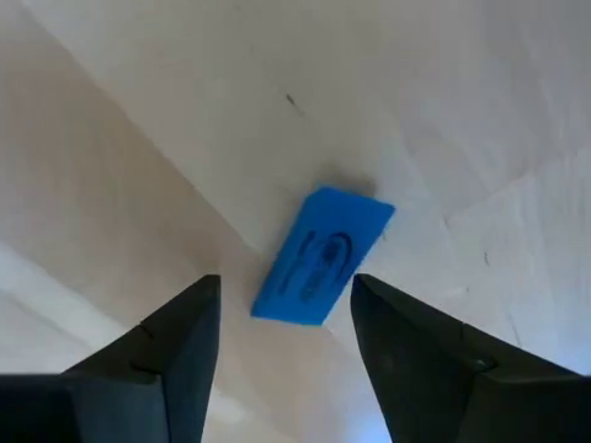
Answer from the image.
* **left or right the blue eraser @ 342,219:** Right.
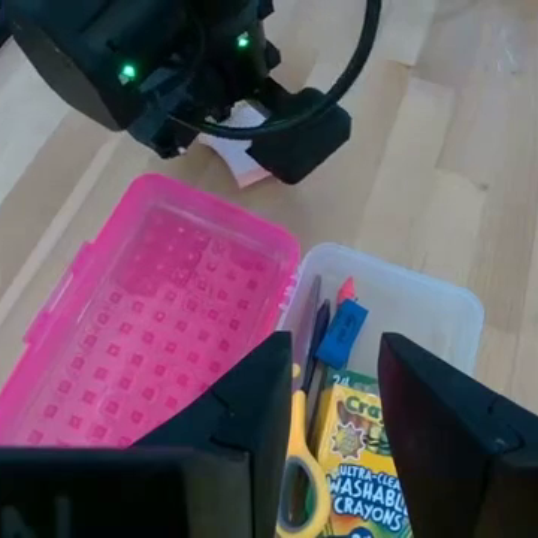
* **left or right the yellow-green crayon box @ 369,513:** Right.
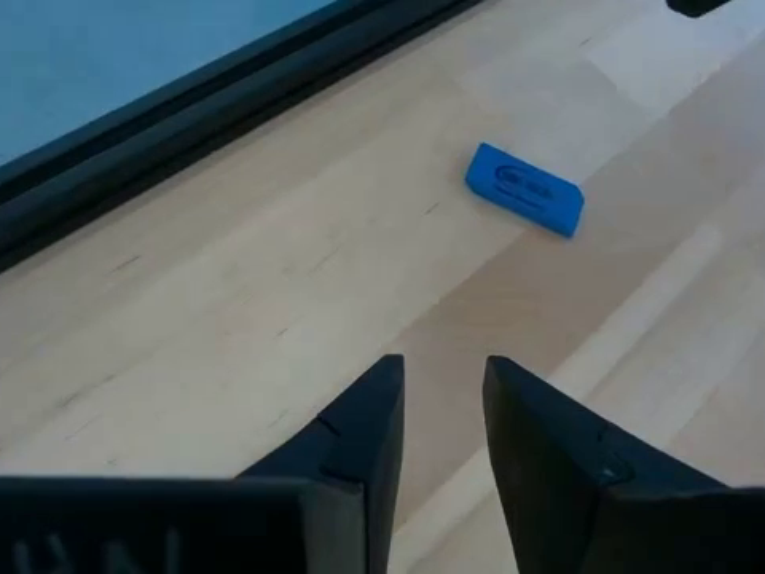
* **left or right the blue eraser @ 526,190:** Right.
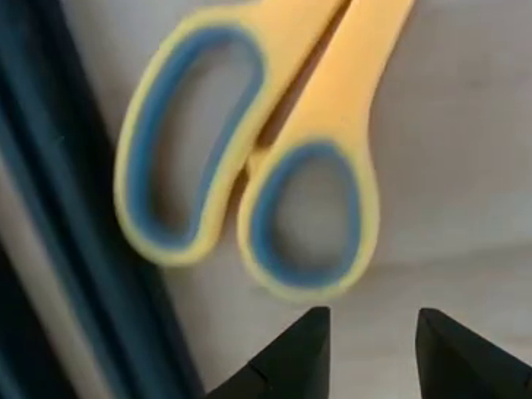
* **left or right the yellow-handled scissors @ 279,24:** Left.
